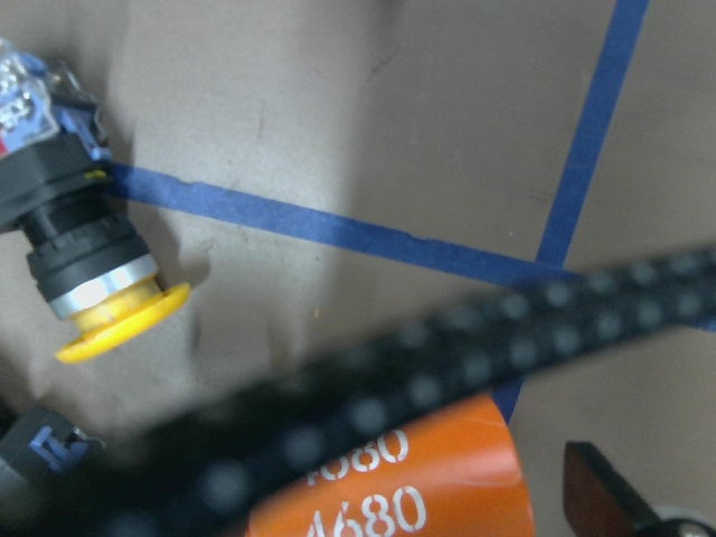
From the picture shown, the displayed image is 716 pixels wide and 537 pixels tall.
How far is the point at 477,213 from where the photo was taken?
6.56 inches

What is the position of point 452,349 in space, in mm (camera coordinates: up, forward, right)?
(-26, 171, 30)

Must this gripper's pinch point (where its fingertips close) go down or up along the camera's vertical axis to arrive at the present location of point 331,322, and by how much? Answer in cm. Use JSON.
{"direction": "up", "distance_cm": 4.0}

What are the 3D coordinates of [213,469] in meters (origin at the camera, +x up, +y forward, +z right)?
(-0.055, 0.144, -0.041)

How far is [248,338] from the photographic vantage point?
0.562ft

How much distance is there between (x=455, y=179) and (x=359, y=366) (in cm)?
6.7

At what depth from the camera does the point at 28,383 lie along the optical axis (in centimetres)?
16.9

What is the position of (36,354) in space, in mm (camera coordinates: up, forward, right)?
(-27, 167, -104)

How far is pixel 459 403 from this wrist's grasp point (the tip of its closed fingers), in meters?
0.03

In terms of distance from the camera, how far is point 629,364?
0.18 metres

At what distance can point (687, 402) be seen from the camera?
0.625 feet

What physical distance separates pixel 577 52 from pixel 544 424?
12.6cm

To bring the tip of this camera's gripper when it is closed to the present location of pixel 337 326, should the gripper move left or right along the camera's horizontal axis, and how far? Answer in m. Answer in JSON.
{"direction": "left", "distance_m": 0.020}

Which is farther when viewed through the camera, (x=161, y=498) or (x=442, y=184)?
(x=442, y=184)

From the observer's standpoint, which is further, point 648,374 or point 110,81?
point 648,374

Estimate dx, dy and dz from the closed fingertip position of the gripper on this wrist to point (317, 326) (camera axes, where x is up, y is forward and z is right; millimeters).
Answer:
(39, 12, -27)

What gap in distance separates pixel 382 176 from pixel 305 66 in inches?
1.53

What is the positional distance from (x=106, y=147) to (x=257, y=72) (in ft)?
0.16

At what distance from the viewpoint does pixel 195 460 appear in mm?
151

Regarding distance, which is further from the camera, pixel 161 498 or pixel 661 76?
pixel 661 76

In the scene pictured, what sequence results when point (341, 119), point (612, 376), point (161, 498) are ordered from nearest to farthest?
point (161, 498)
point (341, 119)
point (612, 376)

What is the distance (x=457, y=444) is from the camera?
15.1 cm

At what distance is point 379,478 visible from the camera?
146mm

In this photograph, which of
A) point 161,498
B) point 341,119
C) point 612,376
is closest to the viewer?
point 161,498

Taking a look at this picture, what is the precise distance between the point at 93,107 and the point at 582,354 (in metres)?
0.17

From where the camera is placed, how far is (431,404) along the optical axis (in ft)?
0.54

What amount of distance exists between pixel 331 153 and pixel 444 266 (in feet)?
0.17
